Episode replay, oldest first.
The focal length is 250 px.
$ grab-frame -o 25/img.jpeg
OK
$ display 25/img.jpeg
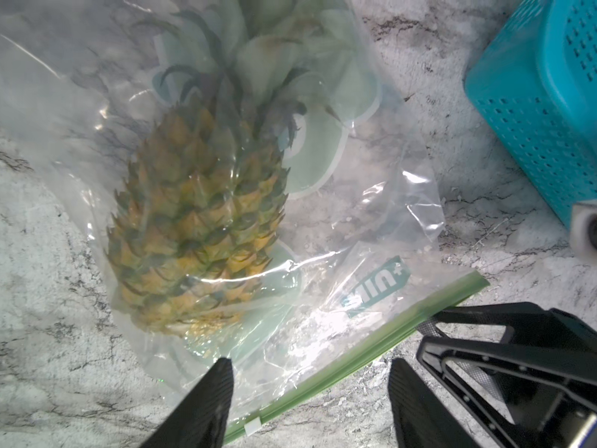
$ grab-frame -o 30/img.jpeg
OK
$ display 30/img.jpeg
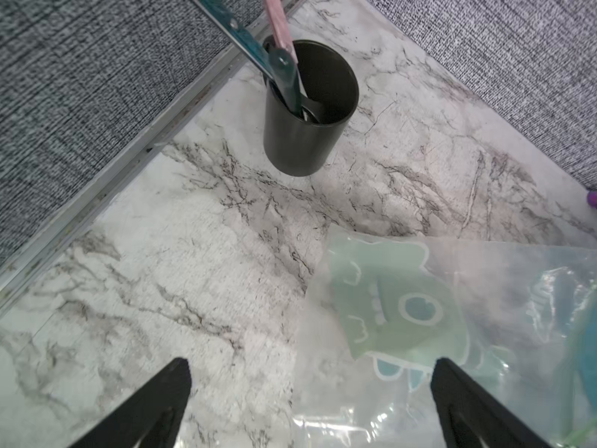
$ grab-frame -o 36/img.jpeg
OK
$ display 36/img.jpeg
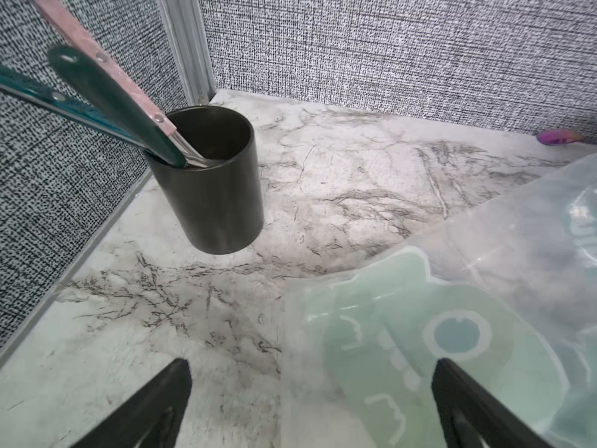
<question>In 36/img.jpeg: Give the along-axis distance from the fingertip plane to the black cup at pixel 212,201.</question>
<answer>11.6 centimetres</answer>
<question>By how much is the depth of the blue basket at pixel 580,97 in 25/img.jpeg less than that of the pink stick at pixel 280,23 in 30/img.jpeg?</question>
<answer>6.0 centimetres</answer>
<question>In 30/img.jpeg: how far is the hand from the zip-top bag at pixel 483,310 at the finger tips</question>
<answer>31.8 centimetres</answer>
